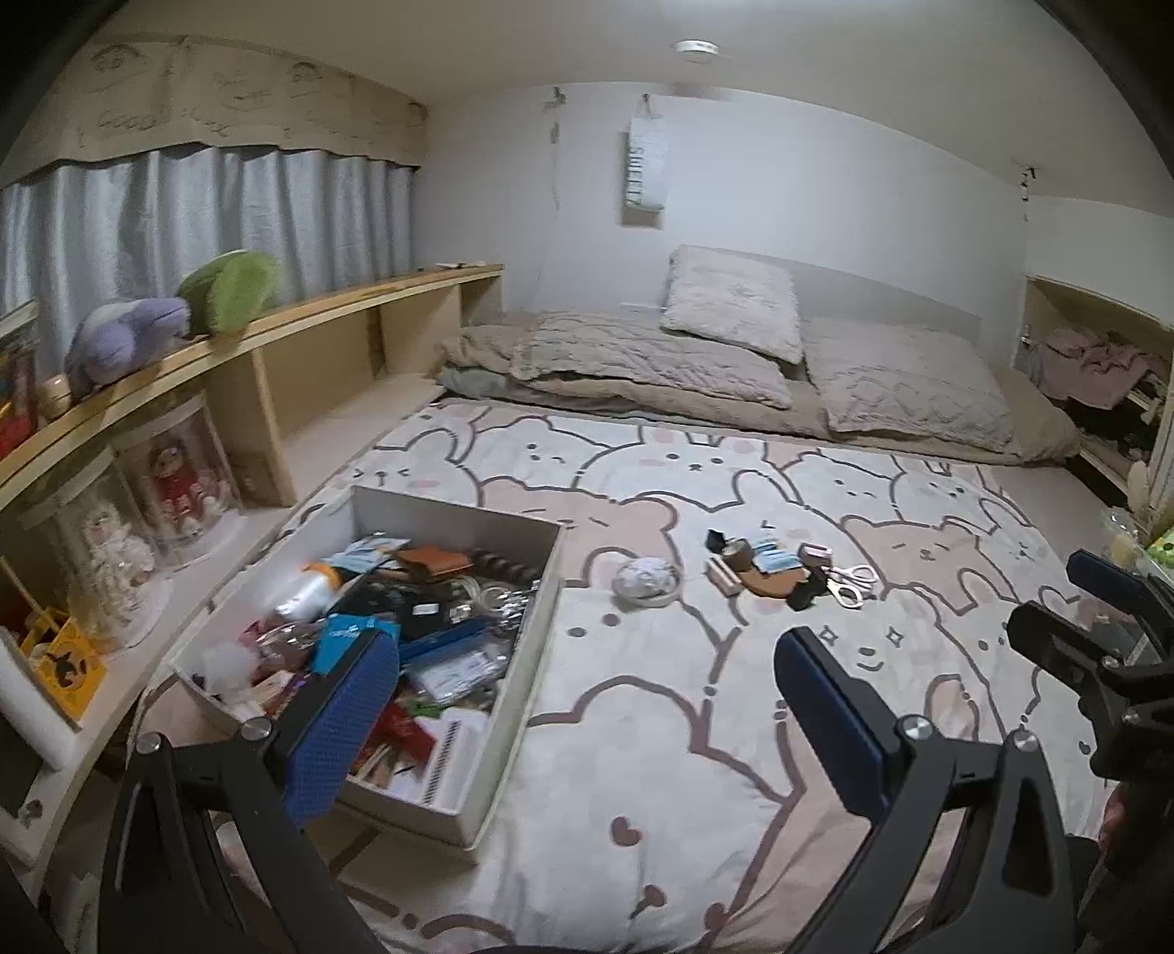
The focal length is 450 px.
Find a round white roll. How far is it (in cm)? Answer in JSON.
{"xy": [645, 580], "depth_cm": 50.7}
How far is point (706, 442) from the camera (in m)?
0.92
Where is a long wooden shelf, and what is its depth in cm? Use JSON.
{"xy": [315, 316], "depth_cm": 56.1}
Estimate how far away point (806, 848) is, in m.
0.25
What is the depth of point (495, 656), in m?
0.33
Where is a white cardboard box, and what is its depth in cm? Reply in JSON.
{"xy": [546, 588], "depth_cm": 37.9}
